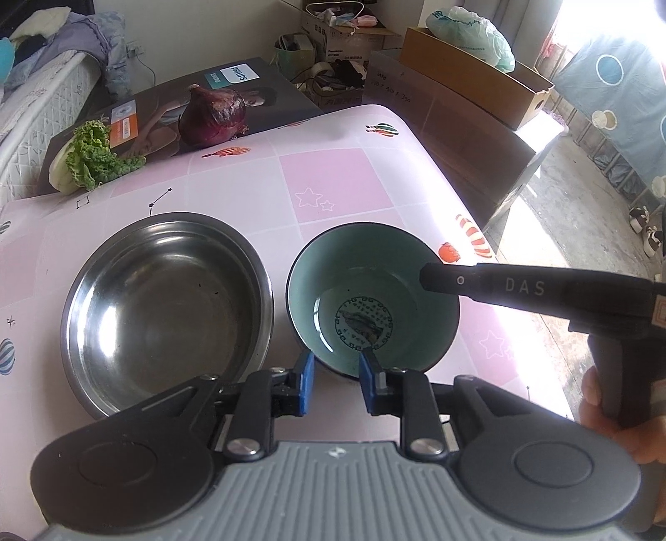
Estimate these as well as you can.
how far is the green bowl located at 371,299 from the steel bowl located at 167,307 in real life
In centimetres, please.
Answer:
approximately 15.0 cm
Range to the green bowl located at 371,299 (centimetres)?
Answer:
approximately 19.1 cm
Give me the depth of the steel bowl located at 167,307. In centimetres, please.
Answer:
approximately 20.9 cm
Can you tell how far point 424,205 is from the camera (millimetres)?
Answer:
approximately 287 mm
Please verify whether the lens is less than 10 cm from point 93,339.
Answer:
no
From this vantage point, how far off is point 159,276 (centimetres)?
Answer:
approximately 21.3 cm
